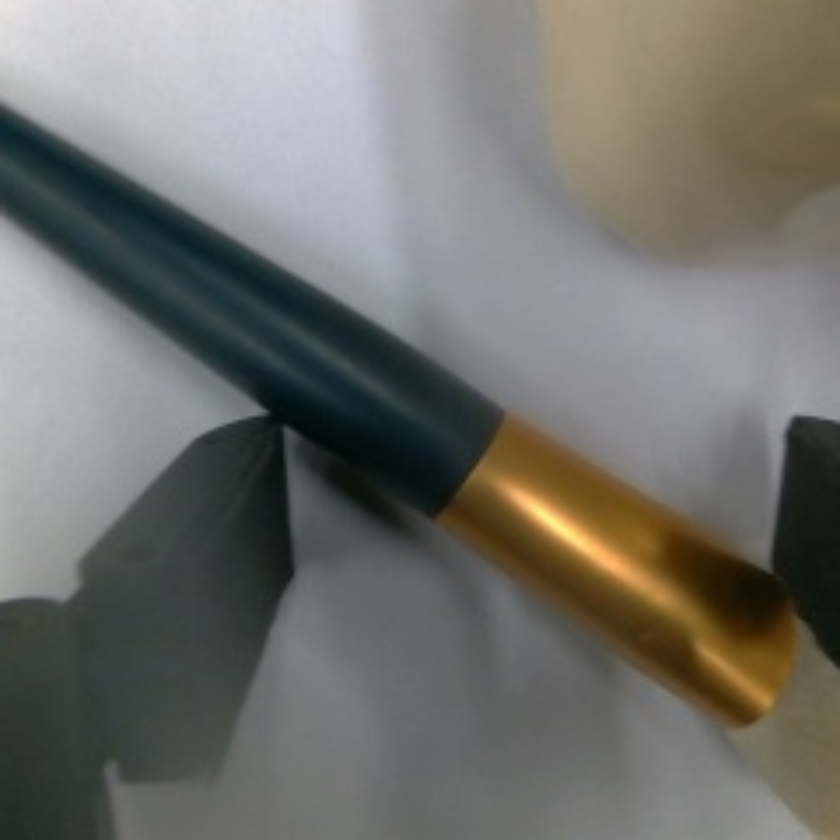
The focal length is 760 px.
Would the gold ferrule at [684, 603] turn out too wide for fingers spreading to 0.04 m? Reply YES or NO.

NO

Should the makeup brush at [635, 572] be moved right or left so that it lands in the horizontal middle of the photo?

left

